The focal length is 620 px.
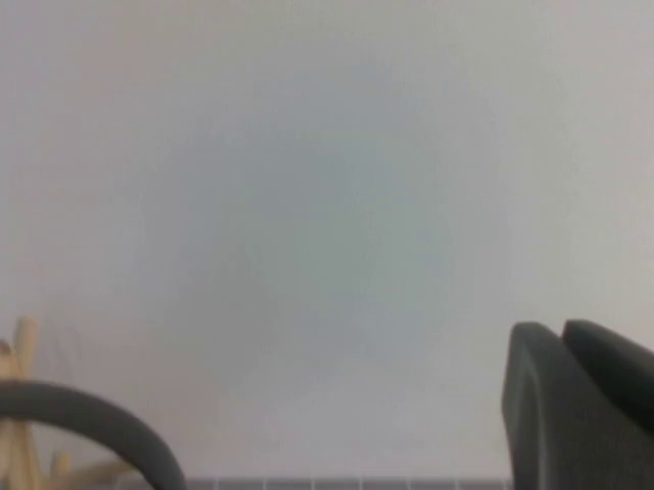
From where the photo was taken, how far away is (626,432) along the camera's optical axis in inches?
3.12

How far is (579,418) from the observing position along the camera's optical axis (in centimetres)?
8.1

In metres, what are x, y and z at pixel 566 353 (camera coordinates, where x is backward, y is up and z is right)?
(-0.099, -0.016, 0.040)

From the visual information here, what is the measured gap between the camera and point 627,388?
88mm

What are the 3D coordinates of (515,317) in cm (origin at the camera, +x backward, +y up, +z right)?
(-39.8, -4.3, 12.6)

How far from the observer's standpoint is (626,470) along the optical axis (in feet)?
0.225

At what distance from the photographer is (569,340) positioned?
0.106 metres

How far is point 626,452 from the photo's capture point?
0.073 metres

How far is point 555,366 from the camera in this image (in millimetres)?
95

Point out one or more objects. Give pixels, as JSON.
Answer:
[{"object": "headband", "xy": [93, 413]}]

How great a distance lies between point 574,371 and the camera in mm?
94
